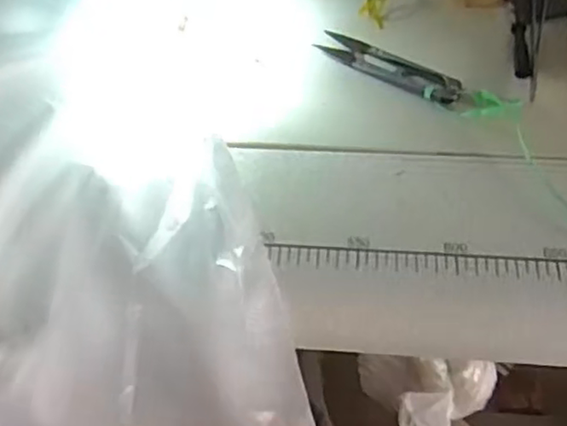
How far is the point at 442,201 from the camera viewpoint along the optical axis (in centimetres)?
35.7

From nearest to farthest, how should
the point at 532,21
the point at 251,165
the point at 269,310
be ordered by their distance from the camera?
the point at 269,310 → the point at 251,165 → the point at 532,21

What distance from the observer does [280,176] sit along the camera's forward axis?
0.370 m

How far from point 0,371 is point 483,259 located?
23.2 centimetres

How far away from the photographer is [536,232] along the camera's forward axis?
339 mm

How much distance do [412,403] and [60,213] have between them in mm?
285

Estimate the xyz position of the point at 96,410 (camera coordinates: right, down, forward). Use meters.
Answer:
(-0.085, 0.089, 0.301)

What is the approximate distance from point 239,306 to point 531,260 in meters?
0.149

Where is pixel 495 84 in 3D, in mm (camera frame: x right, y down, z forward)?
(128, -77, 398)

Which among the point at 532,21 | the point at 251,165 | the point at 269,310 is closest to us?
the point at 269,310

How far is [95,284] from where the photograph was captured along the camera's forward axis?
32.2 cm

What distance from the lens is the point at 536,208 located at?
0.345 m

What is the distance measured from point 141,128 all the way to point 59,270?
9.9cm

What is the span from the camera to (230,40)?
0.427 meters

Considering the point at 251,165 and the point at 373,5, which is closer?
the point at 251,165

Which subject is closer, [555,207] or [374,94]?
[555,207]

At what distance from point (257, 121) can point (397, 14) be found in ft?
0.421

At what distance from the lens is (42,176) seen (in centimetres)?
33.9

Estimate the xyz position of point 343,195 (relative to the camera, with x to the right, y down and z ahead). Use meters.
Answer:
(0.033, -0.010, 0.363)

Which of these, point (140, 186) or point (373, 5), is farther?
point (373, 5)

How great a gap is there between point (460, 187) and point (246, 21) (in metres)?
0.181

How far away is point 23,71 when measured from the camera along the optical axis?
1.264 feet

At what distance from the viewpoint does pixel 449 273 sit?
0.333 meters
